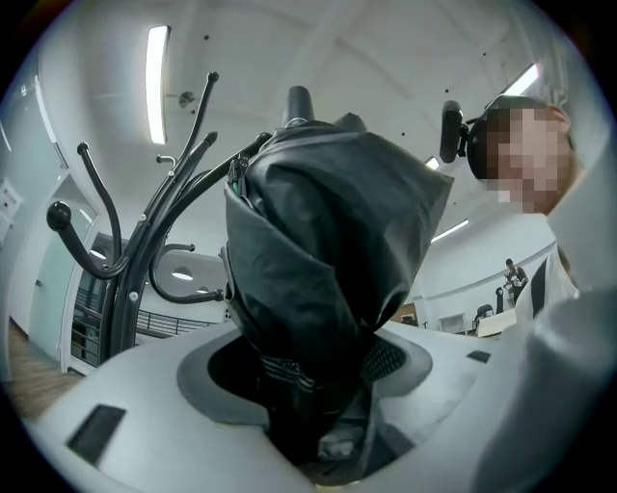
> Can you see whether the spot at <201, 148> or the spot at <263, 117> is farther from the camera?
the spot at <263, 117>
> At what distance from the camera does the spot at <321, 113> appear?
about 1.77m
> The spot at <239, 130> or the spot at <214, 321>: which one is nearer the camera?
the spot at <239, 130>
